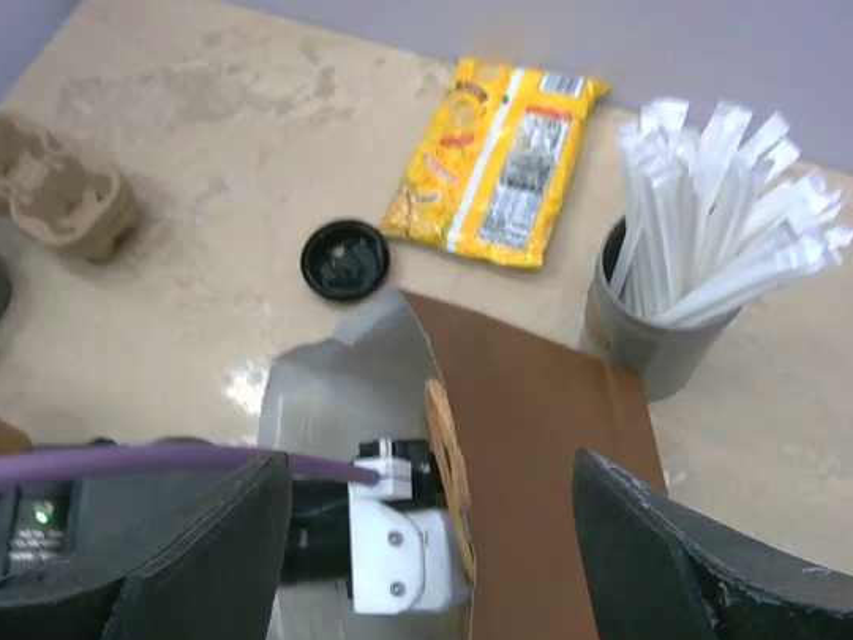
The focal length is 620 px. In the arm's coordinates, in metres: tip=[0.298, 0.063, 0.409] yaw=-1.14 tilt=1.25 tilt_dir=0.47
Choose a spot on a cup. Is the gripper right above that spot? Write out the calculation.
Cup: pixel (664, 354)
Going straight down, the gripper lands at: (468, 533)
Offset right in the image ≈ 0.132 m
Offset up in the image ≈ 0.149 m
Image right, in the arm's axes = (cos(yaw), sin(yaw)) = (cos(-1.14), sin(-1.14)) = (0.418, -0.909)
Image up, in the arm's axes = (-sin(yaw), cos(yaw)) = (0.909, 0.418)
Move = offset right × image right + offset up × image up = 0.132 × (0.418, -0.909) + 0.149 × (0.909, 0.418) = (0.191, -0.058) m
Target = tip + move = (0.298, 0.063) + (0.191, -0.058) = (0.489, 0.005) m
Length of the move = √(0.191² + (-0.058)²) = 0.200 m
Lined up (within 0.02 m)? 0.200 ≥ 0.02, so no
